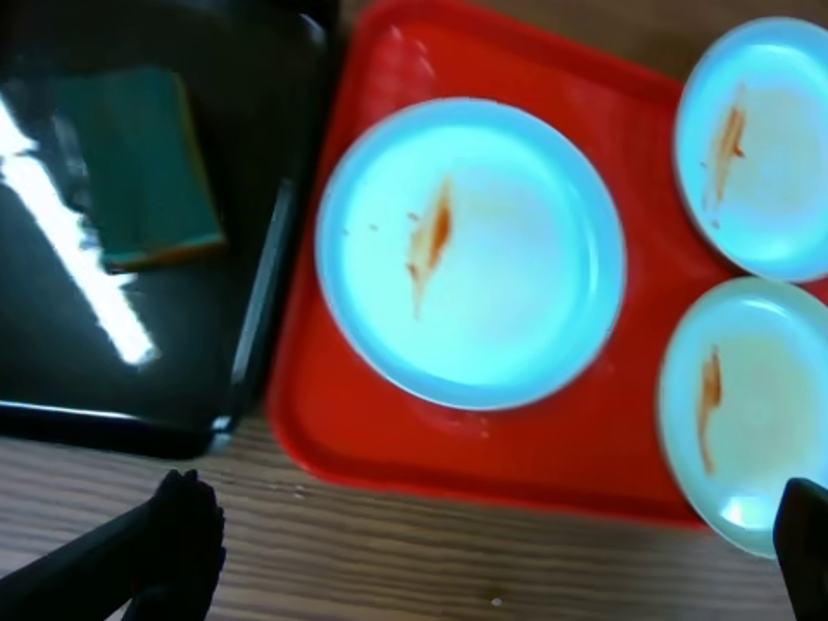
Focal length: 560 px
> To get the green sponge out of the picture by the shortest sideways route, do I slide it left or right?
Left.
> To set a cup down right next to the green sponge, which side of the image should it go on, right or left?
Left.
